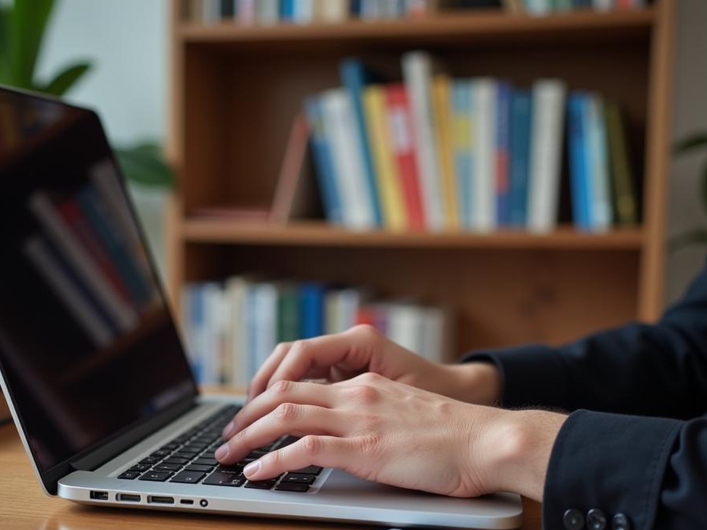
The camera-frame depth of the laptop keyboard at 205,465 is 0.872 m.
